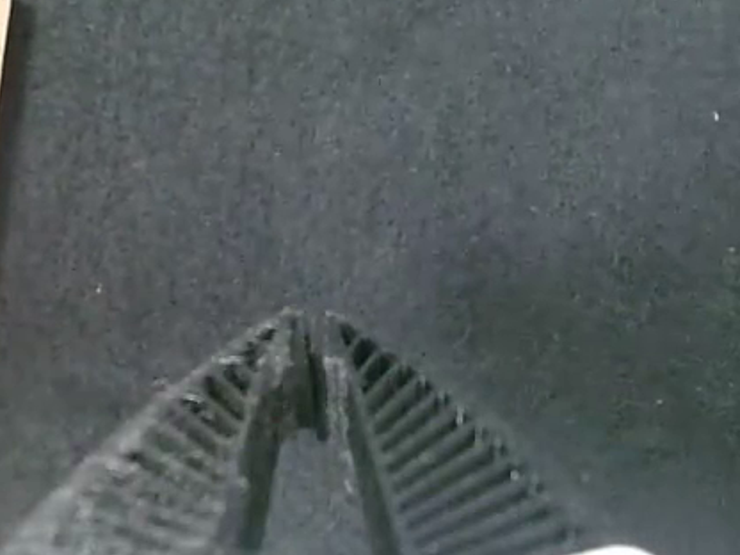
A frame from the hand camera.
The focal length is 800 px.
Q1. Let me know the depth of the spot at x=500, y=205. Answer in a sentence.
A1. The z-distance from the camera to the spot at x=500, y=205 is 167 mm.

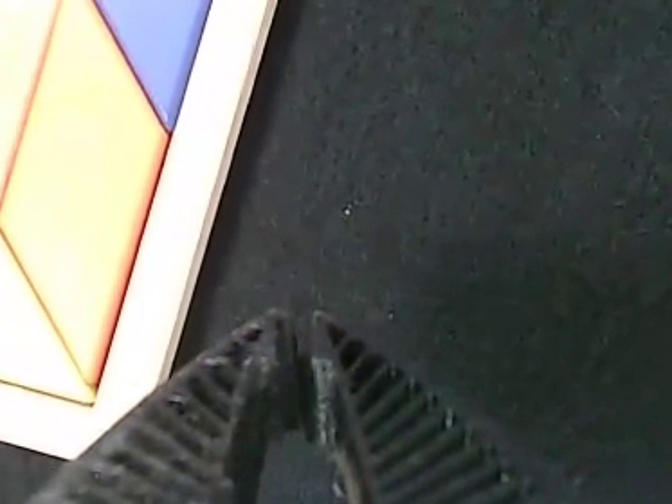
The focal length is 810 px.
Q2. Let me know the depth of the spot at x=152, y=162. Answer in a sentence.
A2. The z-distance from the camera to the spot at x=152, y=162 is 158 mm.

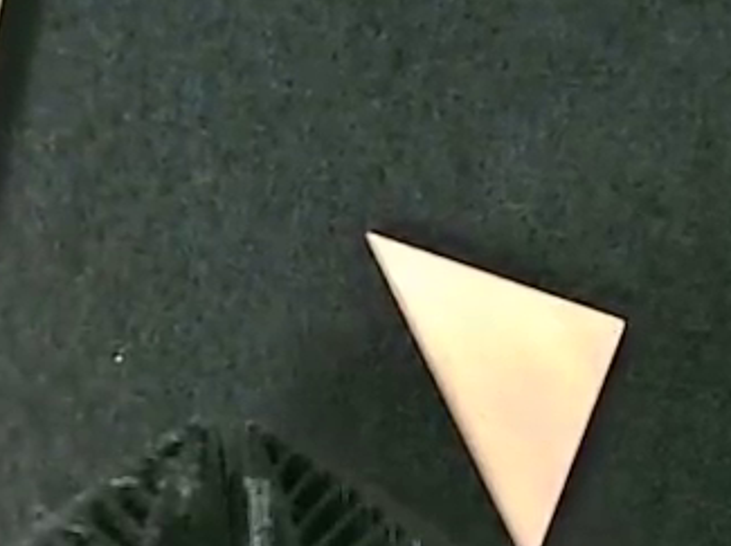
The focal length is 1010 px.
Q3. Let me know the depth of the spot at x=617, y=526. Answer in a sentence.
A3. The z-distance from the camera to the spot at x=617, y=526 is 140 mm.

